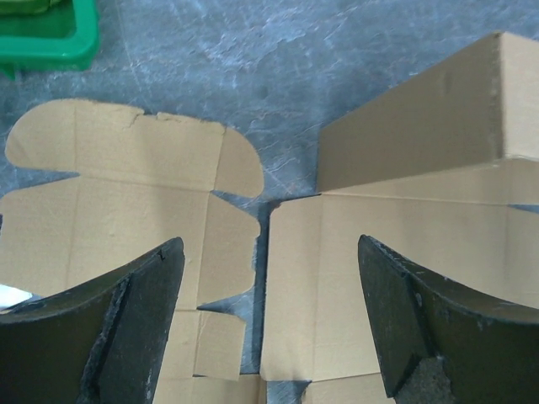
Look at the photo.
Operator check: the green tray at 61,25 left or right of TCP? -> Left.
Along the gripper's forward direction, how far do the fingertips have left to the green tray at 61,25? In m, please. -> ~0.179 m.
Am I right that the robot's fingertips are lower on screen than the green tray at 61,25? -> Yes.
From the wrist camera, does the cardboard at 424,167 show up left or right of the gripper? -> Right.
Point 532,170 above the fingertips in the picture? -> Yes.
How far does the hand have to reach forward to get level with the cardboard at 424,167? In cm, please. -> ~5.2 cm.
